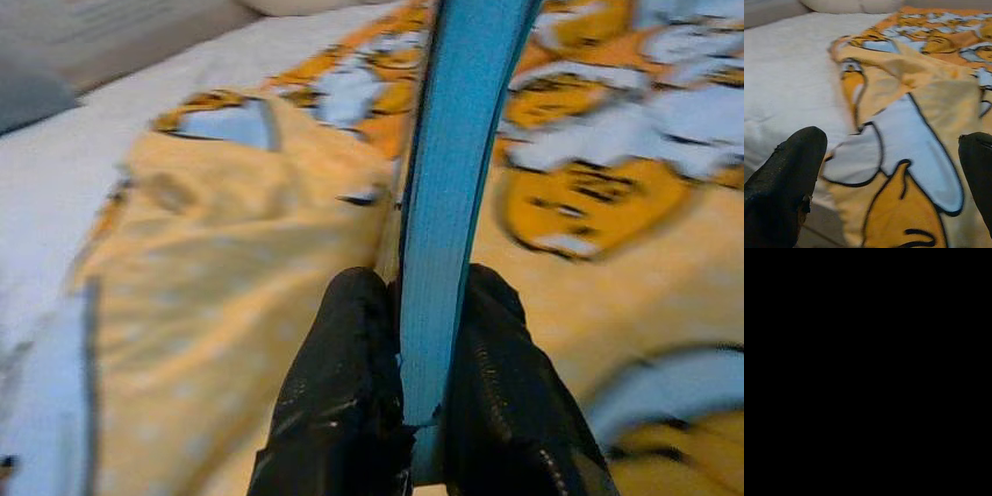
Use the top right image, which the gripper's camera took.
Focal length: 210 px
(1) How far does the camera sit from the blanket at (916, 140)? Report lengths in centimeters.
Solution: Its depth is about 29.2 cm.
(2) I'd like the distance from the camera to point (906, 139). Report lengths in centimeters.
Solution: 29.4 cm.
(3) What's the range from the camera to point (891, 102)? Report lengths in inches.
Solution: Looks like 13.1 in.
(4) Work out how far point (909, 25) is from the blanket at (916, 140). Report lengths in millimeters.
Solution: ~847 mm
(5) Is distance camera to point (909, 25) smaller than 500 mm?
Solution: no
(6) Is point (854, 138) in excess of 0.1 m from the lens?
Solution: yes
